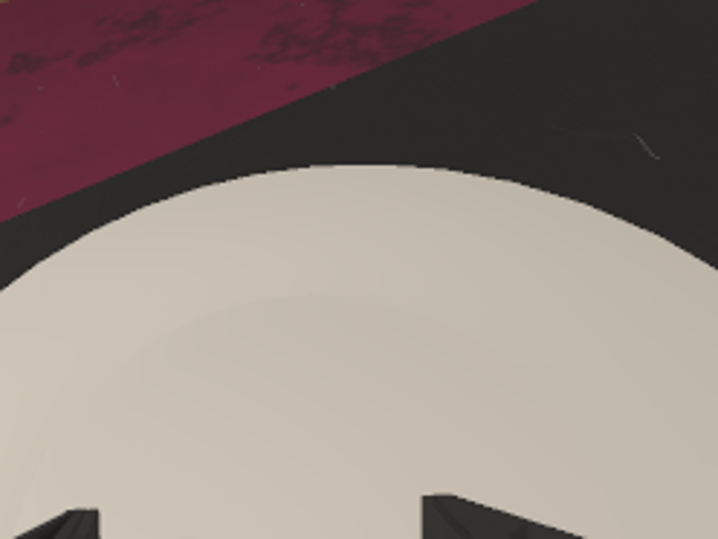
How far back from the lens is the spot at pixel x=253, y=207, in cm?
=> 23.3 cm.
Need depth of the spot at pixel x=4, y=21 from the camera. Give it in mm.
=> 441 mm.
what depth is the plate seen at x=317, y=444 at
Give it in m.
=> 0.170 m.
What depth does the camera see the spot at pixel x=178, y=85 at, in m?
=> 0.338 m.
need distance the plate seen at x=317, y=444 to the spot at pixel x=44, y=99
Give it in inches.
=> 11.4 in.
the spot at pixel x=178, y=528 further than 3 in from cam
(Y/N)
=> Y.
